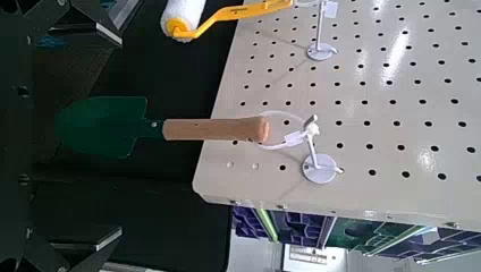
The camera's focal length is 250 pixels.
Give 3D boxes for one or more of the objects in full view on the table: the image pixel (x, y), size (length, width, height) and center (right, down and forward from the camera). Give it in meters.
white suction cup hook: [318, 168]; [0.035, 0.029, 0.089]; [0.070, 0.012, 0.212] m

